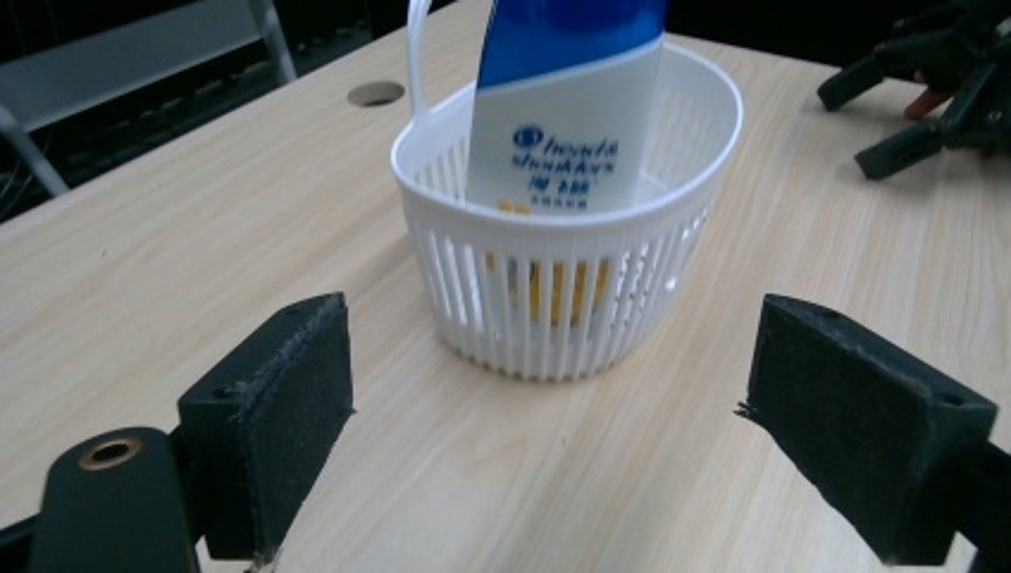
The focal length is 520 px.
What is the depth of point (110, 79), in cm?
136.6
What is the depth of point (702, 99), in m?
0.239
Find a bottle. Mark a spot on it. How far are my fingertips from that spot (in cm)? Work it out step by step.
Where the fingertips would meet: at (549, 321), depth ≈ 11.4 cm
Bottle: at (571, 56), depth ≈ 14.0 cm
Ahead = object depth - fingertip depth = 14.0 - 11.4 = 2.6 cm
Right of the fingertips ≈ 0.8 cm
Down from the fingertips ≈ -7.0 cm
Total distance = √(ahead² + right² + down²) = √(2.6² + 0.8² + (-7.0)²) = 7.5 cm
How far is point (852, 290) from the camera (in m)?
0.278
